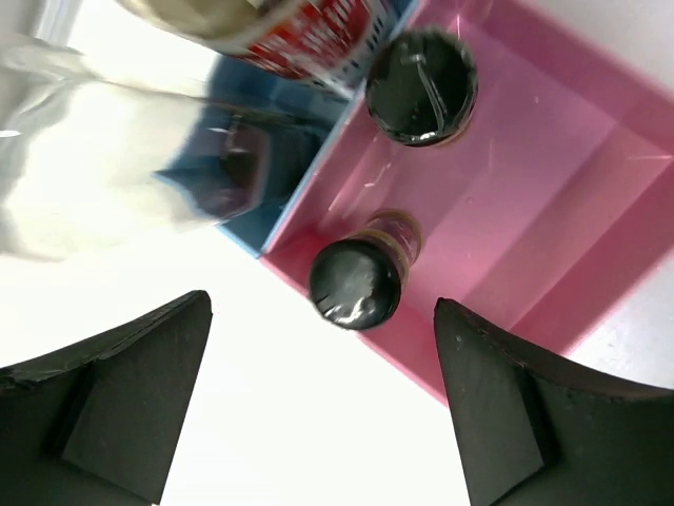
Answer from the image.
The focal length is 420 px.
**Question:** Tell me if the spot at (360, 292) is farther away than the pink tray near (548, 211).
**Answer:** no

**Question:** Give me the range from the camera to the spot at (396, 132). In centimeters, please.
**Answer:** 15.5

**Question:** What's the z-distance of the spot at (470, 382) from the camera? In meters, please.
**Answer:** 0.109

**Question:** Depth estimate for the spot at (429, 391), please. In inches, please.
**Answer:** 8.3

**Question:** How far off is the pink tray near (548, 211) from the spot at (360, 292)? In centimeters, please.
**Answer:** 14.0

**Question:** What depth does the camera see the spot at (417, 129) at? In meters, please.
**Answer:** 0.152

